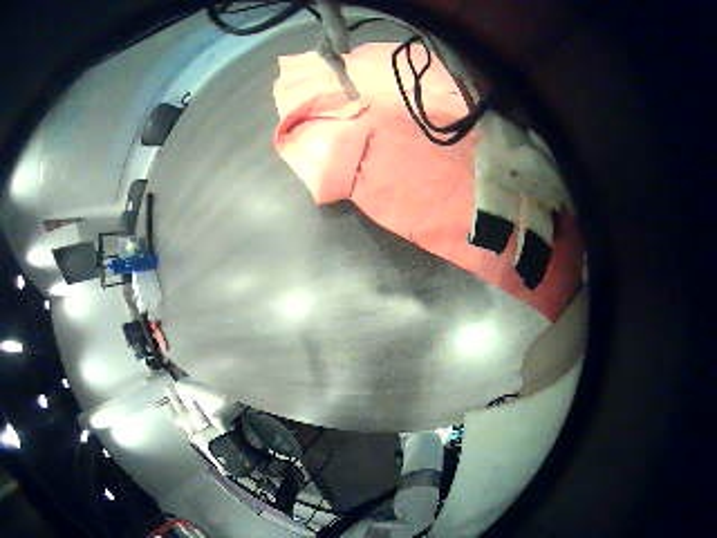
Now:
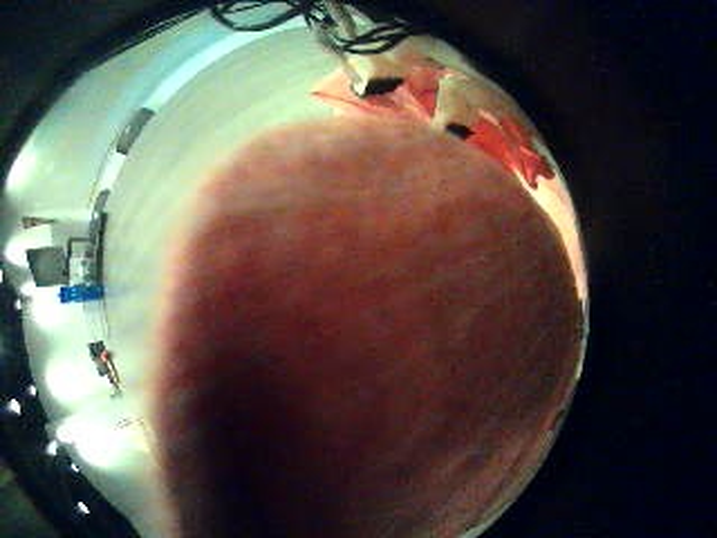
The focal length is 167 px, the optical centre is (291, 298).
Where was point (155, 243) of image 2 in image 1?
[246, 191]
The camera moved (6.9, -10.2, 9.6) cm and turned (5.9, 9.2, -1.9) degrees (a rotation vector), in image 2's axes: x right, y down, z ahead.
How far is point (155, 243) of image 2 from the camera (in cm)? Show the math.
Same point in image 1: (246, 191)
Lens distortion: too large to triangulate
Estimated depth ≈ 19.4 cm
